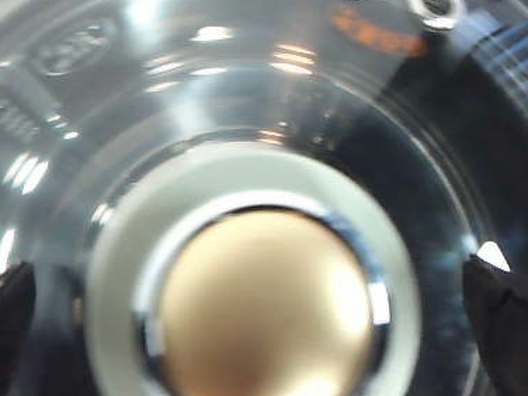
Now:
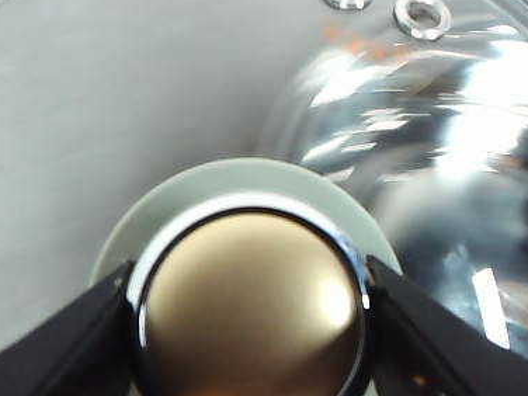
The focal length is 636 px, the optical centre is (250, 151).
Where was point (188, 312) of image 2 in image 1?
moved
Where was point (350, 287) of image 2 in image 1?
moved
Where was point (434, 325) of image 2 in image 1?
on the gripper
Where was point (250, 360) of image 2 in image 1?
moved
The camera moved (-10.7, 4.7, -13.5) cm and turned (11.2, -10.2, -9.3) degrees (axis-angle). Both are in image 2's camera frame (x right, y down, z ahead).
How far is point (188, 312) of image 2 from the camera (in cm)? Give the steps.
Match in image 1: it moved, so can't triangulate
Depth ≈ 10.6 cm
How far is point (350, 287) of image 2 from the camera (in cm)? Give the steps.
Match in image 1: it moved, so can't triangulate
Depth ≈ 10.9 cm
